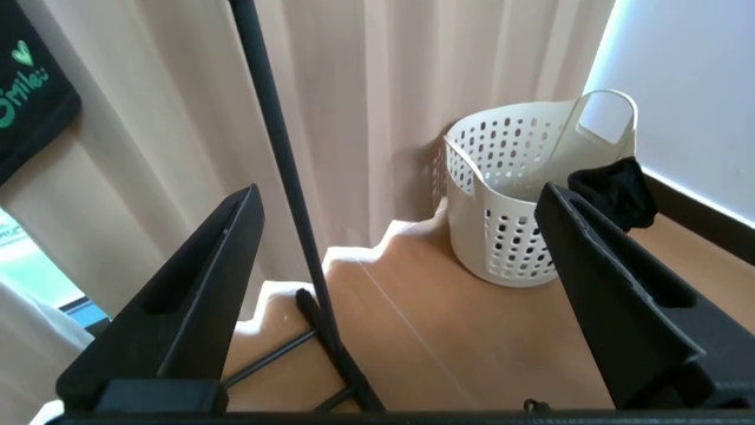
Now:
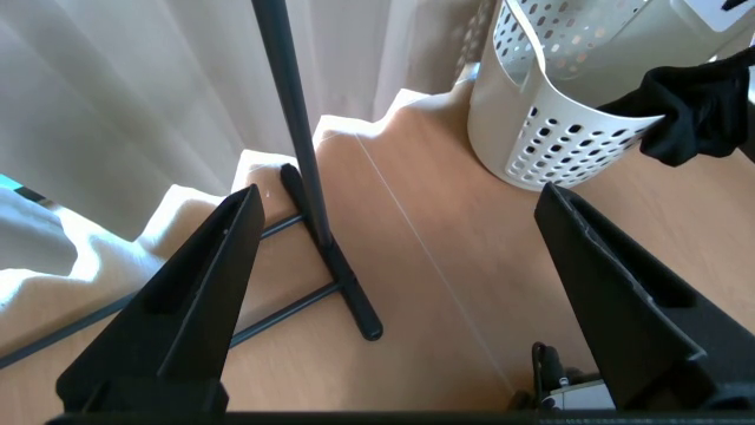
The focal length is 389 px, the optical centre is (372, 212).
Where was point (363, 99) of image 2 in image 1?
[360, 229]
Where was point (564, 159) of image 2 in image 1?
[528, 250]
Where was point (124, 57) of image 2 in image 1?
[184, 203]
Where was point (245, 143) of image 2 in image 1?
[265, 274]
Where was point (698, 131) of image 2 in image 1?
[617, 210]
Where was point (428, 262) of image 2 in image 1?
[433, 361]
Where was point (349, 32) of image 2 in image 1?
[342, 178]
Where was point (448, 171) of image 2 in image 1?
[441, 281]
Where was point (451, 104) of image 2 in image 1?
[436, 228]
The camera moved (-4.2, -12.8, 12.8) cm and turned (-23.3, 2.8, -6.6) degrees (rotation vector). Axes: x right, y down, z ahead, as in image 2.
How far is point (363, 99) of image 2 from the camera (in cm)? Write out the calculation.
In image 1: (360, 229)
Lens distortion: small
With the camera's turn undone = (360, 229) rotated by (23.3, -2.8, 6.6) degrees = (347, 62)
Parallax in y = 62 - 99 = -37 px
Pixels from centre = 62 - 212 = -150 px
Depth = (focal length * move down - pixels from centre * move ahead) / parallax = (389 * (-12.8) - (-150) * 12.8) / (-37) = (-4979.2 - (-1920)) / (-37) = -3059.2 / (-37) = 82.7 cm
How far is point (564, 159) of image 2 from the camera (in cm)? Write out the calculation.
In image 1: (528, 250)
Lens distortion: small
With the camera's turn undone = (528, 250) rotated by (23.3, -2.8, 6.6) degrees = (515, 106)
Parallax in y = 106 - 159 = -53 px
Pixels from centre = 106 - 212 = -106 px
Depth = (focal length * move down - pixels from centre * move ahead) / parallax = (389 * (-12.8) - (-106) * 12.8) / (-53) = (-4979.2 - (-1356.8)) / (-53) = -3622.4 / (-53) = 68.3 cm
